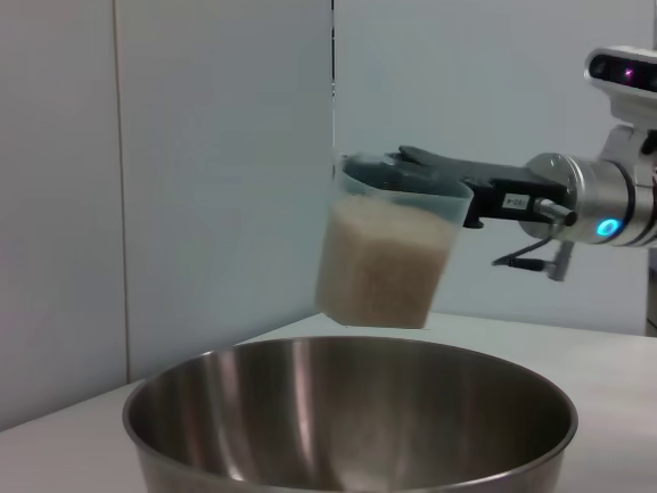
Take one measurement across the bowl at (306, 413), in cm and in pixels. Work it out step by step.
Physical size ≈ 21.1 cm
Edges: (123, 415), (576, 415)
Size in pixels = 576 - 123 = 453 px
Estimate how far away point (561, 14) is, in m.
0.81
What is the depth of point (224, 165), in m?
0.78
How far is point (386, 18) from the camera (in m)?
0.92
